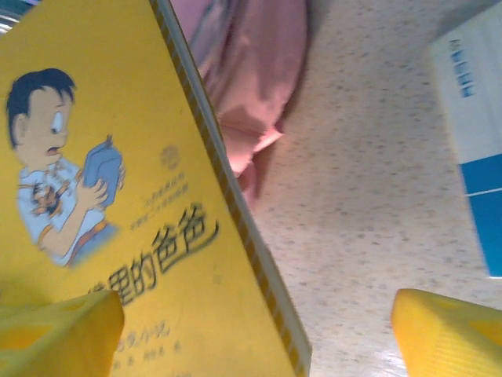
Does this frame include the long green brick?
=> no
